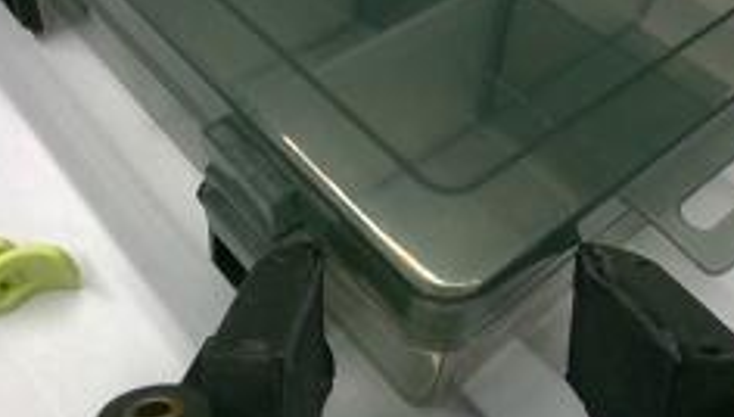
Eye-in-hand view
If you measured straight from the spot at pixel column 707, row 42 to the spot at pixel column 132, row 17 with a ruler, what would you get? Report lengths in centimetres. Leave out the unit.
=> 10.4
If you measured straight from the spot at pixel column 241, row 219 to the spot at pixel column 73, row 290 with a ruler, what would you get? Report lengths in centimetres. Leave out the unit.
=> 5.7
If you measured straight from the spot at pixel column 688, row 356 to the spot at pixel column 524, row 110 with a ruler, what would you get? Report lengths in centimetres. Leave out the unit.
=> 5.4
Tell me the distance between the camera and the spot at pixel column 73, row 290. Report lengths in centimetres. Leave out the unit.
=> 13.9
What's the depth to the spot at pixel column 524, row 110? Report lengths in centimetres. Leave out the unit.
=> 10.9
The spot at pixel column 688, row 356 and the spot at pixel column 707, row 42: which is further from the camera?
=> spot at pixel column 707, row 42
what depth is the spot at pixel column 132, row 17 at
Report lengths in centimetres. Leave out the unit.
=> 12.7
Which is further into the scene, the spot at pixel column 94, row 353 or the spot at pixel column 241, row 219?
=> spot at pixel column 94, row 353
